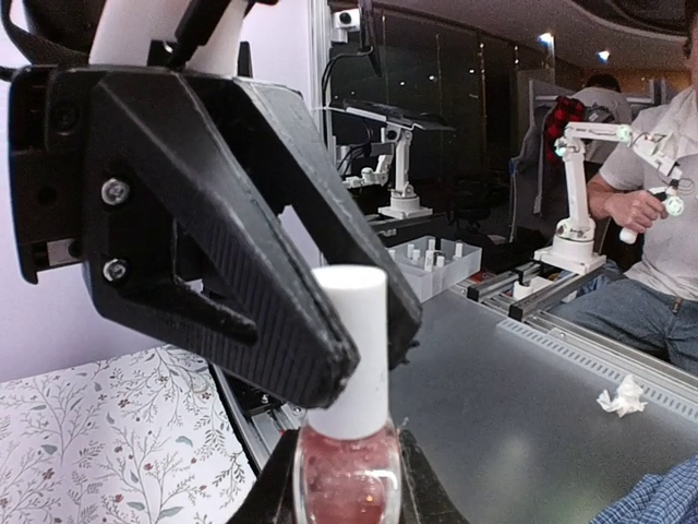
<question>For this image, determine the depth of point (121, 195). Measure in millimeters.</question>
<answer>70</answer>
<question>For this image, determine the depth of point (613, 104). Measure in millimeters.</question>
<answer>1084</answer>
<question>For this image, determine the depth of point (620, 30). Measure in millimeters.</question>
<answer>3009</answer>
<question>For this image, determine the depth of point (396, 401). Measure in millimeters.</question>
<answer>456</answer>
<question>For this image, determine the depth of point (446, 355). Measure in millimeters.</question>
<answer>547</answer>
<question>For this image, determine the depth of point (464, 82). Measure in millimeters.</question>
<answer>3721</answer>
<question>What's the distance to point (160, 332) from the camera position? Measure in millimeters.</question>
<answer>75</answer>
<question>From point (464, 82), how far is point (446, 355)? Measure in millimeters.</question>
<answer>3986</answer>
